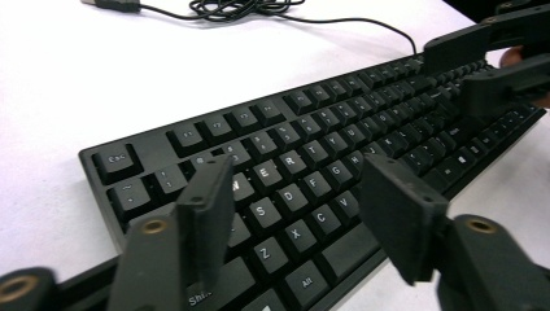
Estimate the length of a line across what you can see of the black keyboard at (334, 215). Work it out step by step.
True size ≈ 13.3 cm
Edges: (298, 88), (355, 285)
Apparent size = √((355 - 298)² + (285 - 88)²) = 205 px
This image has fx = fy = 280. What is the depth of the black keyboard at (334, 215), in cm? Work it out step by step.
Depth = focal length × true size / apparent size = 280 × 13.3 / 205 = 18.2 cm
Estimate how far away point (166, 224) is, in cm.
6.9
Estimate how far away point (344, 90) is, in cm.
22.2
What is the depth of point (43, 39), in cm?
20.1
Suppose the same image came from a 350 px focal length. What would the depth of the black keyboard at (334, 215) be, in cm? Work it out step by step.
Depth = focal length × true size / apparent size = 350 × 13.3 / 205 = 22.7 cm
